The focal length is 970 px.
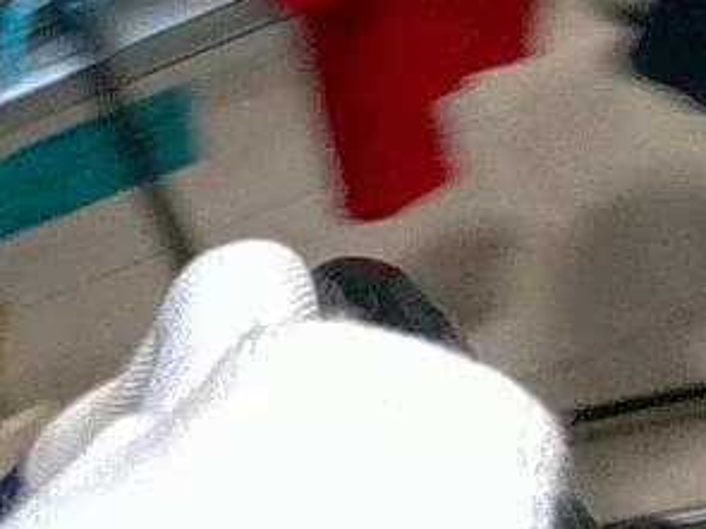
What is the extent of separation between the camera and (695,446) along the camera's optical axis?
0.944 metres

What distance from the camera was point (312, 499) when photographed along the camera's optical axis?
60 mm

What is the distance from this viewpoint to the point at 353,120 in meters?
0.770

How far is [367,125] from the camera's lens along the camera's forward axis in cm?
76.9

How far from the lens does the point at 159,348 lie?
0.263 ft

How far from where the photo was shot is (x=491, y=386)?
6.8 centimetres

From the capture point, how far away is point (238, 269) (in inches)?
3.57

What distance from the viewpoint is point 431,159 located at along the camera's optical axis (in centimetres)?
80.7

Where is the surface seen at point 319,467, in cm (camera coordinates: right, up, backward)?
(-0.2, -1.3, -6.1)

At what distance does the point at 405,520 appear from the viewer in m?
0.060
